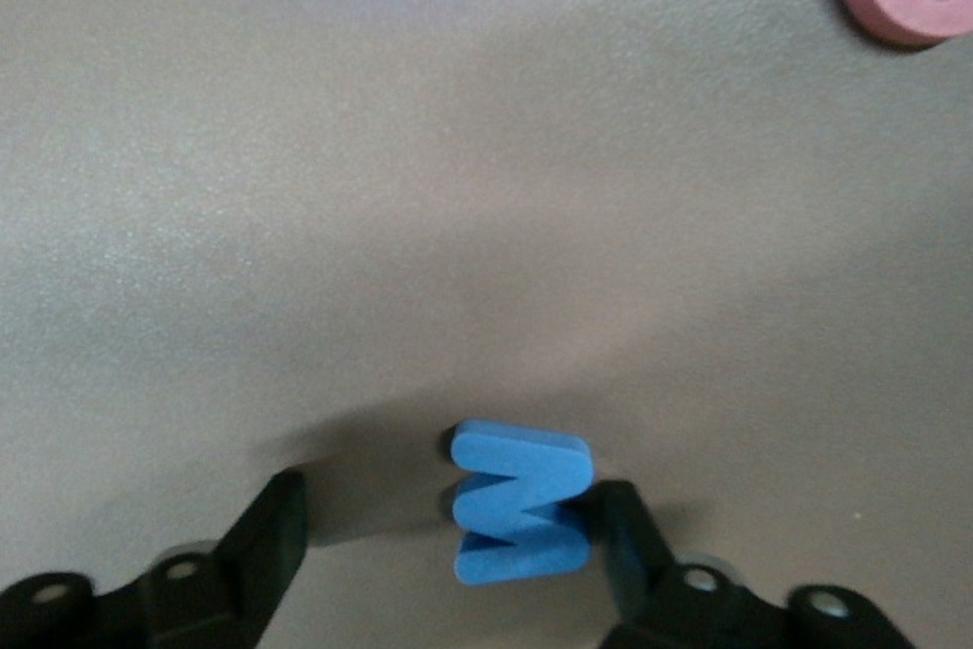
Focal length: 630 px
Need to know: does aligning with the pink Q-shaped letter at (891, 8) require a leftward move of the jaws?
no

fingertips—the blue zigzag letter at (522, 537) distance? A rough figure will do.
0.03 m

